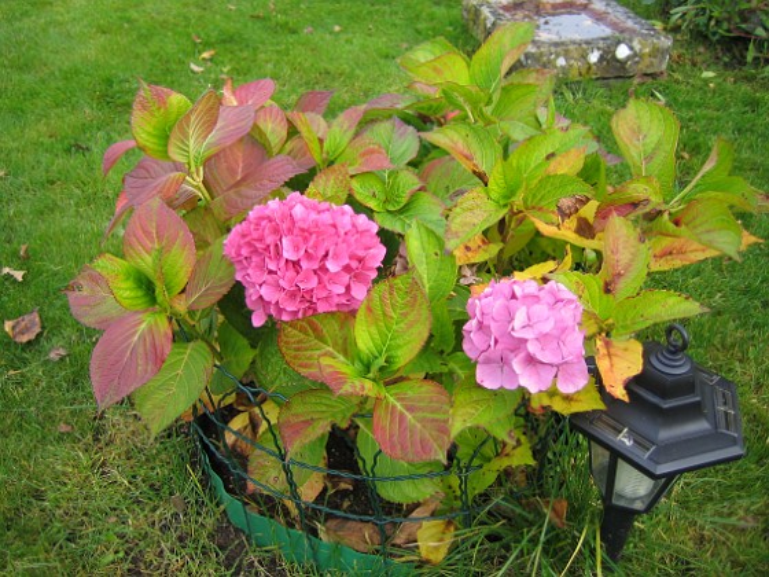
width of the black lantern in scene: 13.1 centimetres
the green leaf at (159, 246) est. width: 6.8 centimetres
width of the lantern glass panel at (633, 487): 4.5 centimetres
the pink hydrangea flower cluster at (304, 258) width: 14.5 centimetres
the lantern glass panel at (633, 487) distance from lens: 115.4 centimetres
